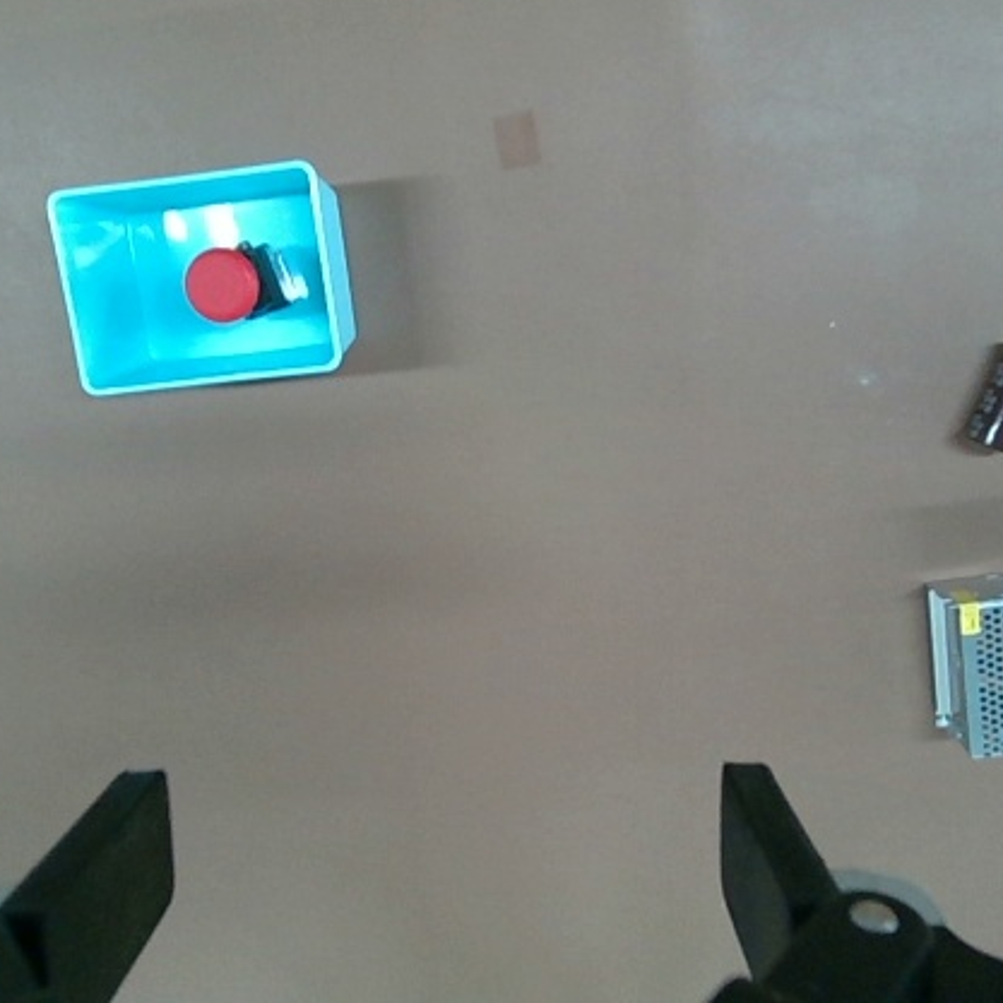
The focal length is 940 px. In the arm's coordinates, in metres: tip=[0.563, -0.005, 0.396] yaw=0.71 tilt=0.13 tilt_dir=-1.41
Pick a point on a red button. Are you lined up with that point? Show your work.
Red button: pixel (222, 275)
Where the gripper would land: (540, 403)
Error right in the picture ≈ -0.159 m
Error up in the picture ≈ 0.082 m
Picture right, in the arm's axes = (cos(yaw), sin(yaw)) = (cos(0.71), sin(0.71)) = (0.758, 0.652)
Picture up, in the arm's axes = (-sin(yaw), cos(yaw)) = (-0.652, 0.758)
Move = error right · picture right + error up · picture up = -0.159 · (0.758, 0.652) + 0.082 · (-0.652, 0.758) = (-0.174, -0.042) m
Goal = tip + move = (0.563, -0.005) + (-0.174, -0.042) = (0.389, -0.047) m
Length of the move = √((-0.174)² + (-0.042)²) = 0.179 m
Lined up (within 0.02 m)? 0.179 ≥ 0.02, so no
